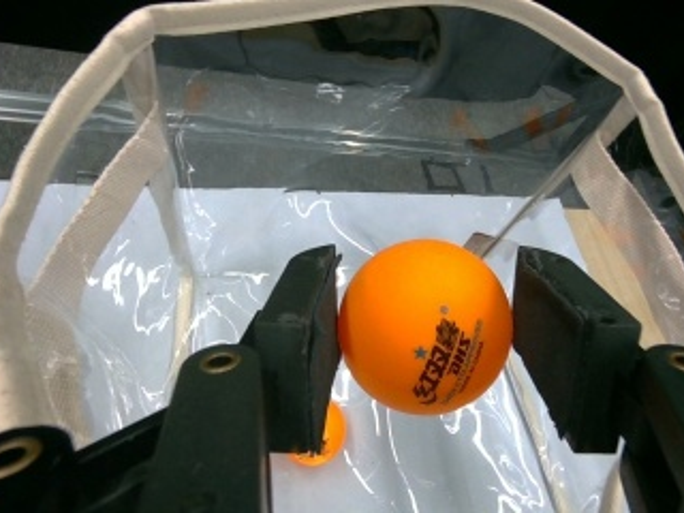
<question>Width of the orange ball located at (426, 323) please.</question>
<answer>I'd say 3.2cm.</answer>
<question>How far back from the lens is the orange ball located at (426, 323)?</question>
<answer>I'd say 7.6cm.</answer>
